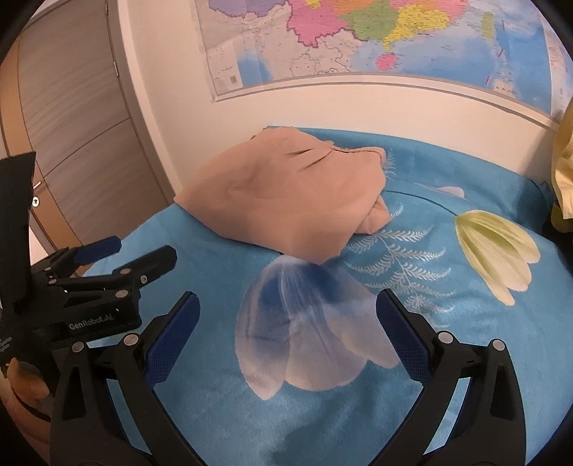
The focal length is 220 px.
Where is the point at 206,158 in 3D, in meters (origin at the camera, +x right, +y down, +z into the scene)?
(-0.279, -0.274, 0.720)

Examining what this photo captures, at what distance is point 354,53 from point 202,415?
426 millimetres

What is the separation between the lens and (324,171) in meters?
0.235

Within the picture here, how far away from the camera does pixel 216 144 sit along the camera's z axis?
24.57 inches

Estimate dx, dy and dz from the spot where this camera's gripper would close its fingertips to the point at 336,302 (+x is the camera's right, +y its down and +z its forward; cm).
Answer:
(3.7, 1.3, 2.8)

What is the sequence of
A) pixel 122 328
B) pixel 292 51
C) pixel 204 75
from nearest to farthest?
pixel 122 328, pixel 292 51, pixel 204 75

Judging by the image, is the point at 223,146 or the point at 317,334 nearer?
the point at 317,334

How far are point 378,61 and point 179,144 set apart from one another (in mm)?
846

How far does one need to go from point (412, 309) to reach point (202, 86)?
0.671 m

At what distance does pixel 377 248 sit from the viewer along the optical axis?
0.611 ft

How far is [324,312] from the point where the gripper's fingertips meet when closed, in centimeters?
4.1

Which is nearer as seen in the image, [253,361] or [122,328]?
[122,328]

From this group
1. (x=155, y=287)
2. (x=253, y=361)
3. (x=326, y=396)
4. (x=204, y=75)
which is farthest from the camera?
(x=204, y=75)

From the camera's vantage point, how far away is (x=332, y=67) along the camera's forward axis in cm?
26.2

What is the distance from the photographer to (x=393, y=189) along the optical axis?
9.95 inches

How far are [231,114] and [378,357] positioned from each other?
0.579 m

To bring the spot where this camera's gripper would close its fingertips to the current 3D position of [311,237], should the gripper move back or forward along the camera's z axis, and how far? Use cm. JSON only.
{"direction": "forward", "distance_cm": 4.7}

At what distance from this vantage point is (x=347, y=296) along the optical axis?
0.158 meters

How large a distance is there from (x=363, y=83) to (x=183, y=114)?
64.7 centimetres

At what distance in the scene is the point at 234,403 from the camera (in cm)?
11.1

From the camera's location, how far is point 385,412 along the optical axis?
0.289 ft

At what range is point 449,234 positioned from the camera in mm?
176

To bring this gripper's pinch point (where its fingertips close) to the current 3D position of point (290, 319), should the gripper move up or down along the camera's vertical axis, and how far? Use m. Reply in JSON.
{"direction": "down", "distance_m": 0.025}

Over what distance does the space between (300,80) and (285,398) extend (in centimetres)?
42.6

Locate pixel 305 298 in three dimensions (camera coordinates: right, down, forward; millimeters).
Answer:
(16, 48, 166)

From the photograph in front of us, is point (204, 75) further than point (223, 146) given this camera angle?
No

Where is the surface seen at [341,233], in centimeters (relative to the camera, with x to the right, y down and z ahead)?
(4.4, -0.2, 16.9)
